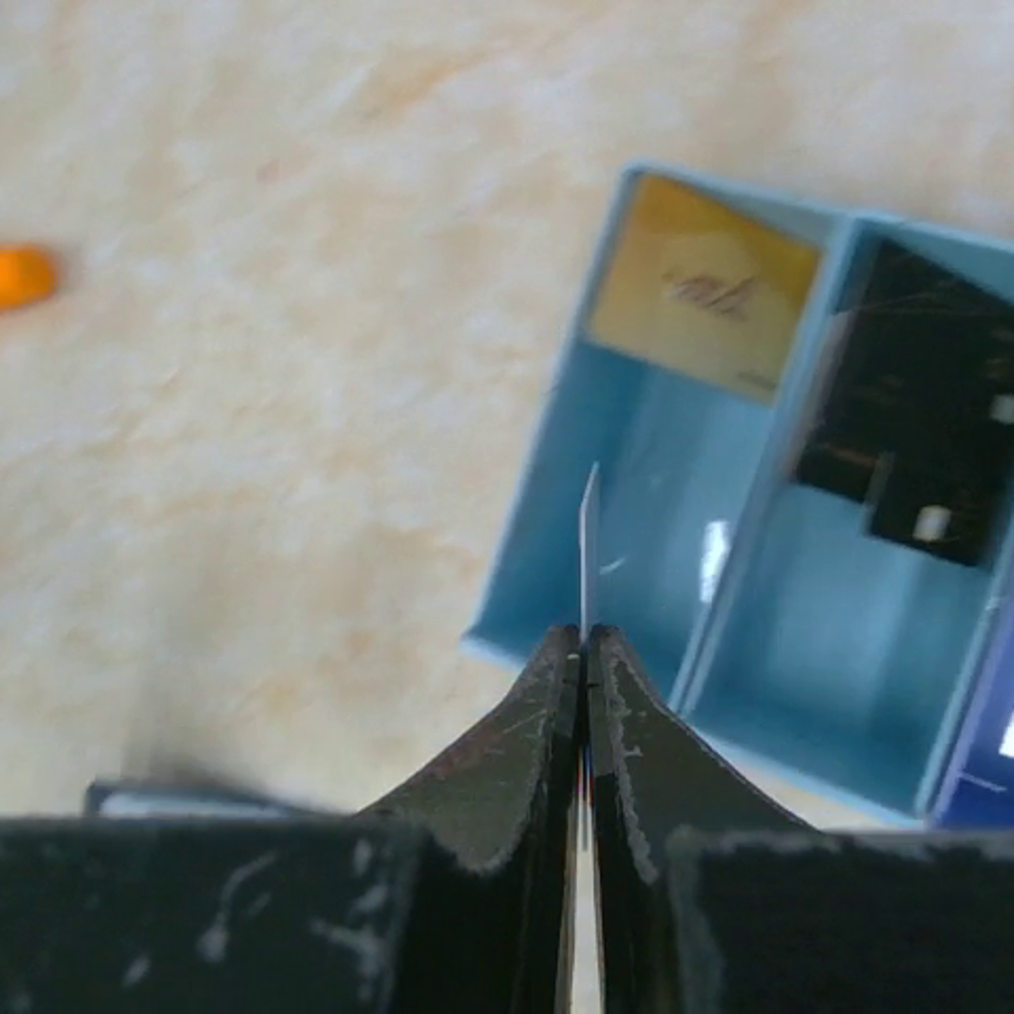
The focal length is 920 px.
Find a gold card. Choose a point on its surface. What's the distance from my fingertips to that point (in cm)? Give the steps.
Where the fingertips would meet: at (586, 639), depth ~ 14.9 cm
Gold card: at (712, 275), depth ~ 29.5 cm
Ahead = object depth - fingertip depth = 29.5 - 14.9 = 14.6 cm
Right of the fingertips ~ 3.7 cm
Down from the fingertips ~ -9.7 cm
Total distance = sqrt(ahead**2 + right**2 + down**2) = sqrt(14.6**2 + 3.7**2 + (-9.7)**2) = 17.9 cm
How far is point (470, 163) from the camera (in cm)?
38.6
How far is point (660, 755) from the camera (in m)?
0.090
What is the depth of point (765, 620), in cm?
33.9
